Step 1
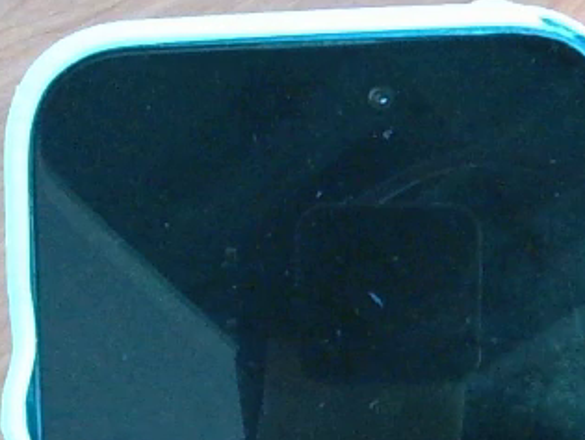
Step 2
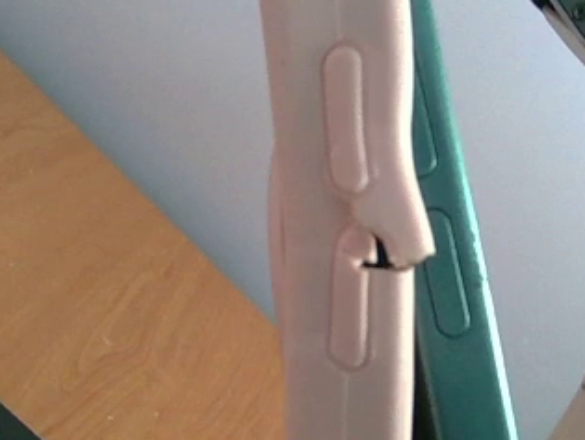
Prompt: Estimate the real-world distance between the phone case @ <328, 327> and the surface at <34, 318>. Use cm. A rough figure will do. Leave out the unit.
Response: 50

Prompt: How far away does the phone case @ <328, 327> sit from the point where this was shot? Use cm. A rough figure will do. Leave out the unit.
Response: 6

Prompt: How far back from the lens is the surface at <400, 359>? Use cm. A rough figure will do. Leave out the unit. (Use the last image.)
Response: 6

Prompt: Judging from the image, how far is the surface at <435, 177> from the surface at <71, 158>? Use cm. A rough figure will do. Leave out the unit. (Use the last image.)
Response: 69

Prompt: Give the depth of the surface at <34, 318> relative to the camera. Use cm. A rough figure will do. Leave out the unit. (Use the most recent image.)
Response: 52

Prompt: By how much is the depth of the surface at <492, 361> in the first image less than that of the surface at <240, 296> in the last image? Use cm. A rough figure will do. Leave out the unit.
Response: 71

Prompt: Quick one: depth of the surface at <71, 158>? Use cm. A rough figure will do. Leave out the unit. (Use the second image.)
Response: 72

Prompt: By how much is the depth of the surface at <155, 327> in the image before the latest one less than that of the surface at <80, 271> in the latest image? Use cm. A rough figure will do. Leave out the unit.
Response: 51

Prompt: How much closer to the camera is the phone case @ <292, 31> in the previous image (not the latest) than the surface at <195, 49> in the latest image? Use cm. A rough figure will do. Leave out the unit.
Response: 69

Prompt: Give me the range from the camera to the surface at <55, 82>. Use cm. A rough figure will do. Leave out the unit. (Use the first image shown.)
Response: 9

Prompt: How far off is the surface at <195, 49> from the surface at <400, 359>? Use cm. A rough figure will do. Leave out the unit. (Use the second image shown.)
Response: 75

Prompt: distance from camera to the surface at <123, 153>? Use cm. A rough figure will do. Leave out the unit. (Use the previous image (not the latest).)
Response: 9

